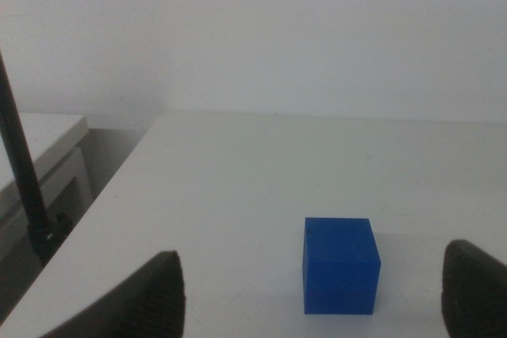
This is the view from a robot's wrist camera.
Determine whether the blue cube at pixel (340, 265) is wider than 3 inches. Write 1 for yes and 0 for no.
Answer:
0
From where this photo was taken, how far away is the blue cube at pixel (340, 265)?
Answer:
11.3 inches
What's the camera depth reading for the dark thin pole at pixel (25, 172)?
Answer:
17.0 inches
